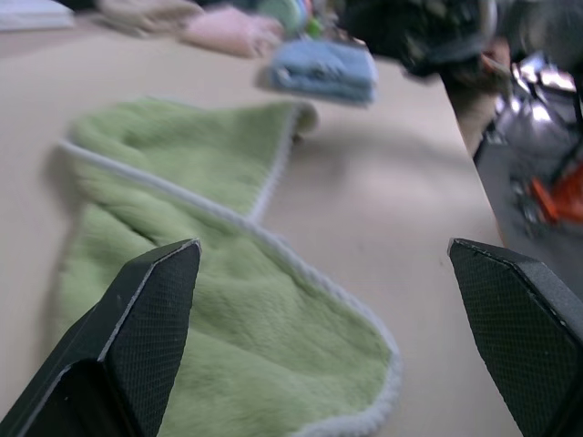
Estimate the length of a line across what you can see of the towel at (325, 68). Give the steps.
Physical span: about 13.1 cm
Edges: (273, 58), (376, 78)
Span in the image = sqrt((376 - 273)^2 + (78 - 58)^2) = 105 px
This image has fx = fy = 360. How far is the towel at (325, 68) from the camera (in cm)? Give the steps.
Depth = focal length * physical span / span in the image = 360 * 13.1 / 105 = 44.9 cm
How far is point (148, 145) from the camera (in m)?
0.285
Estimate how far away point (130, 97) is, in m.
0.350
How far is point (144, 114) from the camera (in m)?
0.301
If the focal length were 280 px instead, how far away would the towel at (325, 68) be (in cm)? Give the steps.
Depth = focal length * physical span / span in the image = 280 * 13.1 / 105 = 34.9 cm
